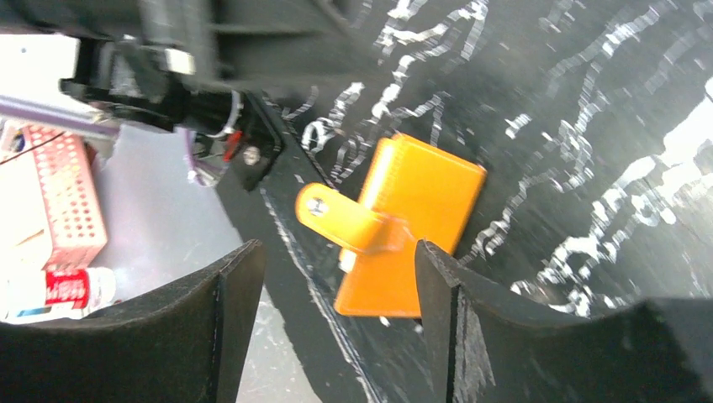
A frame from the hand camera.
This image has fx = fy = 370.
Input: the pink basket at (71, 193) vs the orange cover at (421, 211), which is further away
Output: the pink basket
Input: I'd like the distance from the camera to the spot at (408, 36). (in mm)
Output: around 281 mm
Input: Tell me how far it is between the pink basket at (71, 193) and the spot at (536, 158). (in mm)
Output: around 705 mm
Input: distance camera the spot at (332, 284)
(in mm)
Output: around 304 mm
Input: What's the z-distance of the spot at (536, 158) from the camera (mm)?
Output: around 218 mm
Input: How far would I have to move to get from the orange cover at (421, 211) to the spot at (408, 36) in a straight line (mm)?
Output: around 149 mm
